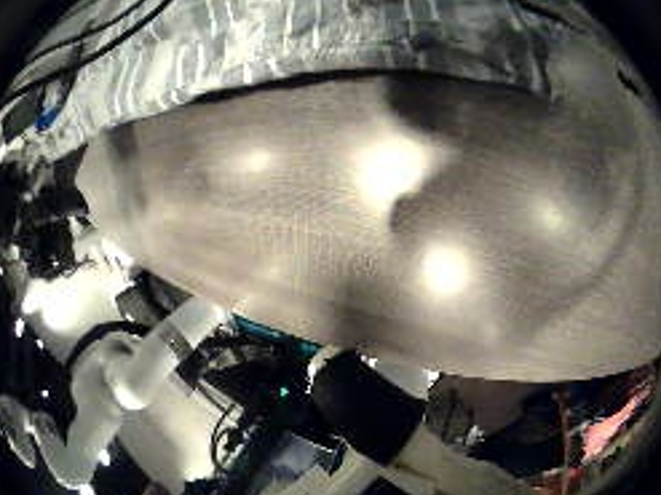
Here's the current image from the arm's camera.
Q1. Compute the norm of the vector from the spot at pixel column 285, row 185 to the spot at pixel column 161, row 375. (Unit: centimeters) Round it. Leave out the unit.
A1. 45

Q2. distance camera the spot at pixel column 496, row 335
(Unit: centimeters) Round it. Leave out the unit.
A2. 13

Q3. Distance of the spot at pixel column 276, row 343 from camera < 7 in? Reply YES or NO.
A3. NO

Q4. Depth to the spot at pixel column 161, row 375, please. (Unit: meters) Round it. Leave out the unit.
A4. 0.28

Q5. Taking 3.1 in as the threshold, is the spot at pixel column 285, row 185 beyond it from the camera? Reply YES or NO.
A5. YES

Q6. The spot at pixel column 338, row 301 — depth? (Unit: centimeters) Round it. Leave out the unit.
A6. 18

